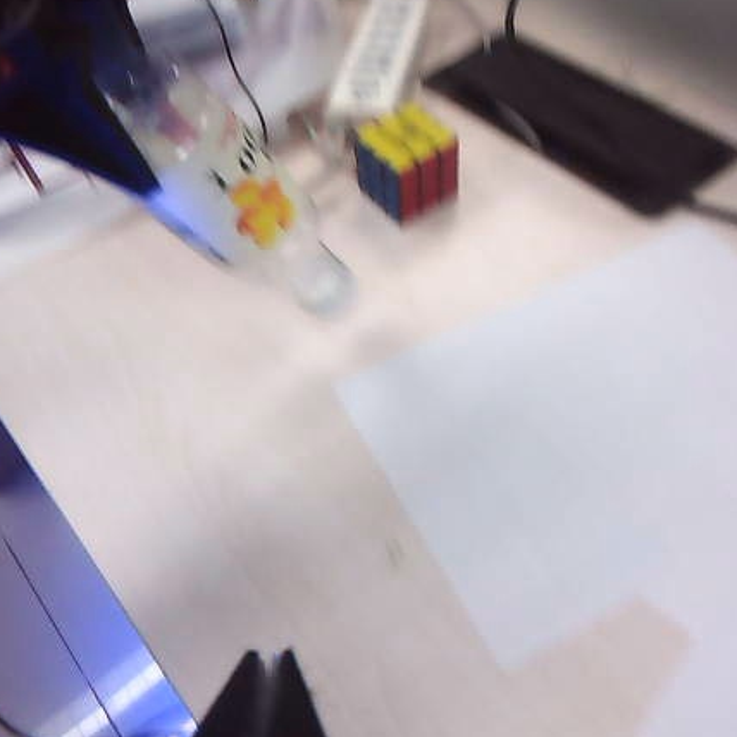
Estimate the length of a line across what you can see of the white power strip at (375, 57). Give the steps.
Physical span ≈ 6.3 cm
Opposite edges: (350, 47), (414, 73)
Apparent span = √((414 - 350)² + (73 - 47)²) = 69 px
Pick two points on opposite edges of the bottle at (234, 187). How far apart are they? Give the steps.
Physical span ≈ 6.0 cm
Opposite edges: (183, 239), (267, 155)
Apparent span = √((267 - 183)² + (239 - 155)²) = 119 px
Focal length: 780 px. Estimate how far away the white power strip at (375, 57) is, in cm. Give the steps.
Distance = focal length × physical span / apparent span = 780 × 6.3 / 69 = 71.2 cm
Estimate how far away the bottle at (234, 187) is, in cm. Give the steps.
Distance = focal length × physical span / apparent span = 780 × 6.0 / 119 = 39.3 cm
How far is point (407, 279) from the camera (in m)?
0.578
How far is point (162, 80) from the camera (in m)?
0.355
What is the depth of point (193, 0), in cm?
68.1
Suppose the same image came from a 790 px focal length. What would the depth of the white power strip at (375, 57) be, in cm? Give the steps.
Distance = focal length × physical span / apparent span = 790 × 6.3 / 69 = 72.1 cm
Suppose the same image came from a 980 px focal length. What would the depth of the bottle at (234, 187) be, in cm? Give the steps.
Distance = focal length × physical span / apparent span = 980 × 6.0 / 119 = 49.4 cm
